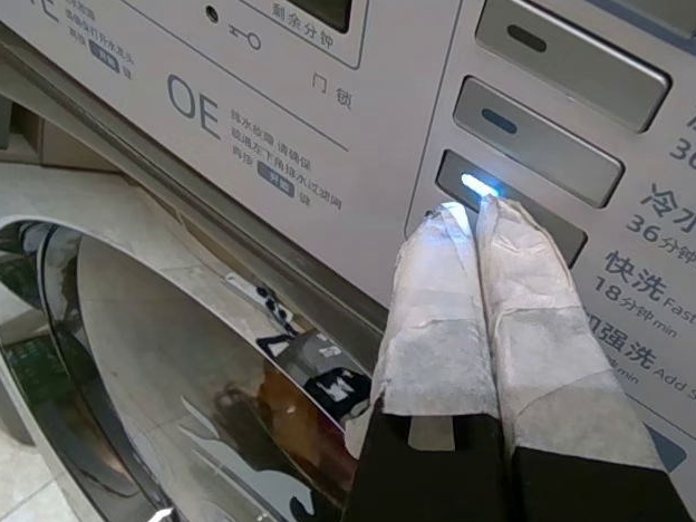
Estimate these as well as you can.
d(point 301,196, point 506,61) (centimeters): 6.8
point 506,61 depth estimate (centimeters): 11.1
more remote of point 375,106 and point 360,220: point 360,220
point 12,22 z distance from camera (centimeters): 21.4
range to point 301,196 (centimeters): 16.7
